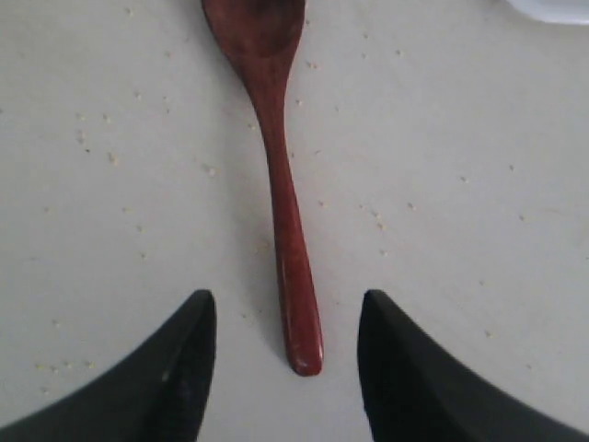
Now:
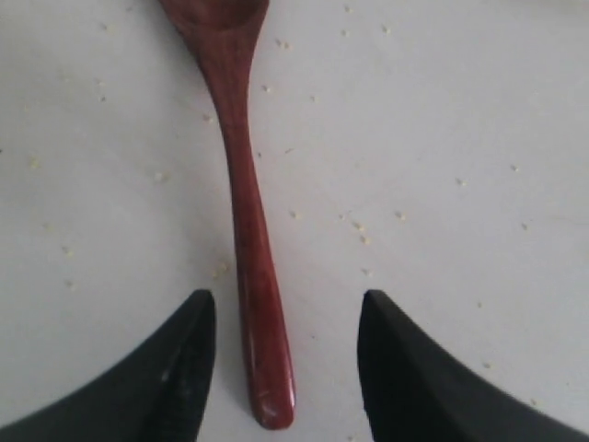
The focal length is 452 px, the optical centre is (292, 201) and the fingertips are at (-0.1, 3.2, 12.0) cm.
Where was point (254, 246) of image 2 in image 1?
[289, 229]
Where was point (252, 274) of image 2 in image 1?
[287, 251]
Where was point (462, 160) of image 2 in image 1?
[465, 161]
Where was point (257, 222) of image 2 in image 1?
[291, 210]
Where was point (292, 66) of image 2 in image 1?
[320, 84]
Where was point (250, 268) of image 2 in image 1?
[286, 246]
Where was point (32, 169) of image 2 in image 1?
[113, 165]
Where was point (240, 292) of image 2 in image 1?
[278, 265]
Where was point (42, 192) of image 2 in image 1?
[121, 183]
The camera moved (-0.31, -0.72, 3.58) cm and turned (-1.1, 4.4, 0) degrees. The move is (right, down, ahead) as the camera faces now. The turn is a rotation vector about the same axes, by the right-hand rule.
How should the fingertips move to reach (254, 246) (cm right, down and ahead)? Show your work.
In image 1: (289, 229)
Lens distortion: small
Without the rotation = (289, 229) rotated by (1.1, -4.4, 0) degrees = (254, 220)
Disparity in y = 220 - 246 = -26 px
Pixels from centre = 220 - 201 = 19 px
Depth = (focal length * move down - pixels from centre * move ahead) / disparity = (452 * (-0.72) - 19 * 3.58) / (-26) = (-325.44 - 68.02) / (-26) = -393.46 / (-26) = 15.1 cm
Right of the camera = (x - centre x) * depth / focal length = (254 - 292) * 15.1 / 452 = -1.3 cm
Down from the camera = (y - centre y) * depth / focal length = (246 - 201) * 15.1 / 452 = 1.5 cm
From the fingertips = (right, down, depth) - fingertips = (-1.3, 1.5, 15.1) - (-0.1, 3.2, 12.0) = (-1.2, -1.7, 3.1) cm
Would the fingertips close on that exact spot? no
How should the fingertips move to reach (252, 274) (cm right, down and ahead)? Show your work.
In image 1: (287, 251)
Lens distortion: small
Without the rotation = (287, 251) rotated by (1.1, -4.4, 0) degrees = (252, 242)
Disparity in y = 242 - 274 = -32 px
Pixels from centre = 242 - 201 = 41 px
Depth = (focal length * move down - pixels from centre * move ahead) / disparity = (452 * (-0.72) - 41 * 3.58) / (-32) = (-325.44 - 146.78) / (-32) = -472.22 / (-32) = 14.8 cm
Right of the camera = (x - centre x) * depth / focal length = (252 - 292) * 14.8 / 452 = -1.3 cm
Down from the camera = (y - centre y) * depth / focal length = (274 - 201) * 14.8 / 452 = 2.4 cm
From the fingertips = (right, down, depth) - fingertips = (-1.3, 2.4, 14.8) - (-0.1, 3.2, 12.0) = (-1.2, -0.8, 2.8) cm
Would the fingertips close on that exact spot? no
